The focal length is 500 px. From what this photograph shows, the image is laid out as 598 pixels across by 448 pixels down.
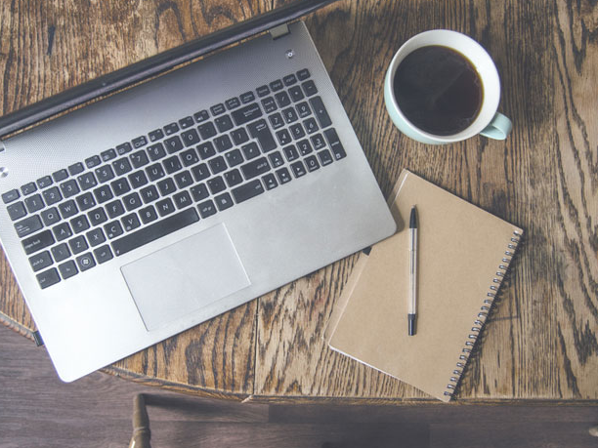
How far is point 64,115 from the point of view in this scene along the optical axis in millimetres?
601

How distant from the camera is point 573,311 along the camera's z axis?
0.68 meters

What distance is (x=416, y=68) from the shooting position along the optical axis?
615 millimetres

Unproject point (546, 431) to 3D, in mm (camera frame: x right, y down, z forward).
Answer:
(620, 523, 1296)

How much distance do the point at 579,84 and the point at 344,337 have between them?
1.55 feet

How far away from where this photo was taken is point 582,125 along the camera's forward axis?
0.70 m

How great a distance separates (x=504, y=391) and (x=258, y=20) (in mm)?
548

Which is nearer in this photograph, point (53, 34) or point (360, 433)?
point (53, 34)

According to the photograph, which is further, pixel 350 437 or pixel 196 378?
pixel 350 437

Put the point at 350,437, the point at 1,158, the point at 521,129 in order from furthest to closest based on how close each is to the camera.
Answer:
the point at 350,437 → the point at 521,129 → the point at 1,158

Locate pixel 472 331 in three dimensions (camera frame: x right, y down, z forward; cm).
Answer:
(22, 14, 65)

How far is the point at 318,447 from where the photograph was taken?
125 cm

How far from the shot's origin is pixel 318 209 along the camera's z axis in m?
0.62

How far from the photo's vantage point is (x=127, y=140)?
1.99 ft

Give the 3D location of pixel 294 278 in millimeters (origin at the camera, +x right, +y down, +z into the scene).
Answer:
(-6, 68, 623)

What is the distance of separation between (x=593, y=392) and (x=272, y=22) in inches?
24.2

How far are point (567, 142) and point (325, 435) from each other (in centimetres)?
90

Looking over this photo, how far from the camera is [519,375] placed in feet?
2.18

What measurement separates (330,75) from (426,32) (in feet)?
0.45

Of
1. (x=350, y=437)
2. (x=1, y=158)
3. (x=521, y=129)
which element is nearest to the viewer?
(x=1, y=158)

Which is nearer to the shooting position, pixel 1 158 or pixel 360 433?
pixel 1 158

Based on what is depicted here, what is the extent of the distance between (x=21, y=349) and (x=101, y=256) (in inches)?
29.8

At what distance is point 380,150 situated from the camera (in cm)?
67
